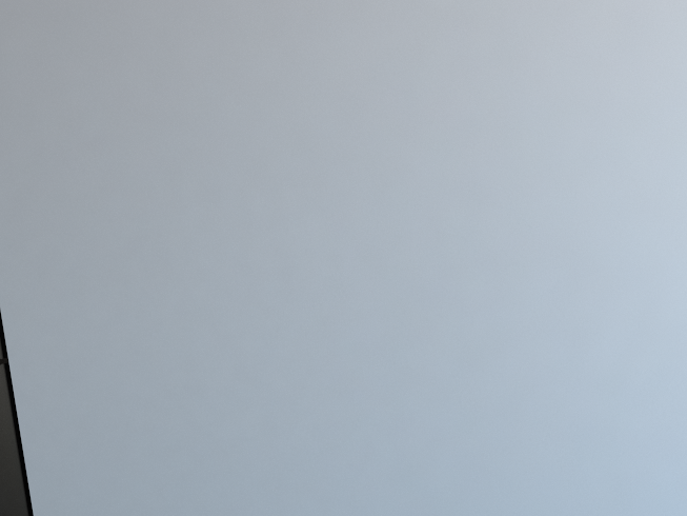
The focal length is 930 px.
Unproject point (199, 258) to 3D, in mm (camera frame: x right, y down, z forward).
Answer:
(-334, 3, 2254)

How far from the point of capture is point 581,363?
2.12 m

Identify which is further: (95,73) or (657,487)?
(95,73)

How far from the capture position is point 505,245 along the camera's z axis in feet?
7.06

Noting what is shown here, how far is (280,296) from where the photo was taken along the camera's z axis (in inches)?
87.6

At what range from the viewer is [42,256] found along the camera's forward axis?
2.31 meters

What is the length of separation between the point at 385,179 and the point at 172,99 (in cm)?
53

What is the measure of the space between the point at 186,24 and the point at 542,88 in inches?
33.3

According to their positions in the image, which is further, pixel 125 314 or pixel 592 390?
pixel 125 314

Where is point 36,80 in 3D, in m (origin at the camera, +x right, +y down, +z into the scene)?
(-0.71, -0.41, 2.31)

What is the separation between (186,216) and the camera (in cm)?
226

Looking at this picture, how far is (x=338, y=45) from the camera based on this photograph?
222 cm

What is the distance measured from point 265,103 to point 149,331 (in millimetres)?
601

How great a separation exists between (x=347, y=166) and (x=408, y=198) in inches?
6.3

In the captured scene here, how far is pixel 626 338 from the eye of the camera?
2.11 meters

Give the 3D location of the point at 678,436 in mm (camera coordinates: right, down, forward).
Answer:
(785, 421, 2088)

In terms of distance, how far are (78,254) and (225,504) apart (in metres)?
0.68

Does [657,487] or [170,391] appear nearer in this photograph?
[657,487]

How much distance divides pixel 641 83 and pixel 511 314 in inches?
24.4

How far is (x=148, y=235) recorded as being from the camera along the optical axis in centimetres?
227

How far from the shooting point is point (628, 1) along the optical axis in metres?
2.12
